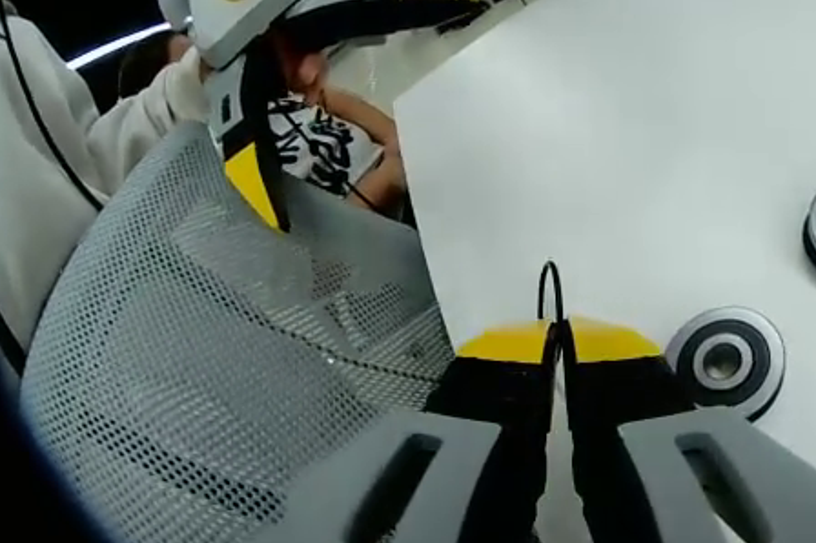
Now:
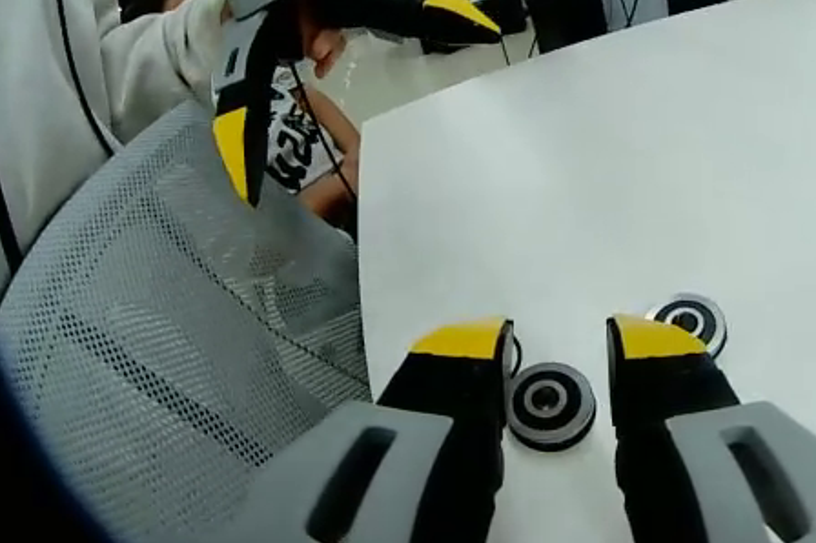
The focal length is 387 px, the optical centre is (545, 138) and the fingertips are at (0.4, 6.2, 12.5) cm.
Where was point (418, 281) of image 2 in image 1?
[490, 257]
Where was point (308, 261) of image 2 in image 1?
[375, 264]
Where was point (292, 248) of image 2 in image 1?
[354, 255]
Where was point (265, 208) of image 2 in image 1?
[301, 231]
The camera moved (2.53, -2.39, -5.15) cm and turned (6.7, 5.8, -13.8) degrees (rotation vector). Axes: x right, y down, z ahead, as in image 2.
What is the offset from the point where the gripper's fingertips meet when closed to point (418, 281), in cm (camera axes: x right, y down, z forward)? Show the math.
Match in image 1: (490, 257)
Lens distortion: too large to triangulate
Depth by eye ≈ 24.7 cm
Right of the camera ≈ -8.9 cm
Down from the camera ≈ 10.0 cm
Offset = (right, down, depth) − fingertips = (-8.9, 10.0, 24.7) − (0.4, 6.2, 12.5) = (-9.3, 3.8, 12.2) cm
Would closing now pinch that exact spot? no
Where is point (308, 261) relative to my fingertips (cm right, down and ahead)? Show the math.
Match in image 1: (375, 264)
Lens distortion: too large to triangulate
Depth by eye ≈ 24.4 cm
Right of the camera ≈ -18.0 cm
Down from the camera ≈ 9.4 cm
Offset = (right, down, depth) − fingertips = (-18.0, 9.4, 24.4) − (0.4, 6.2, 12.5) = (-18.4, 3.2, 11.9) cm
Would closing now pinch that exact spot? no
